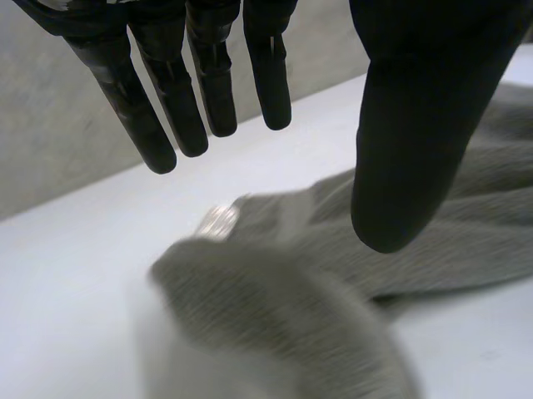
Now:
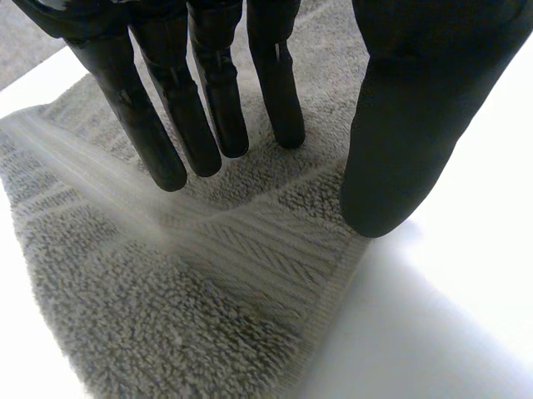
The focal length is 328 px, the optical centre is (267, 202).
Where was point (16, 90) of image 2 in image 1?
[71, 205]
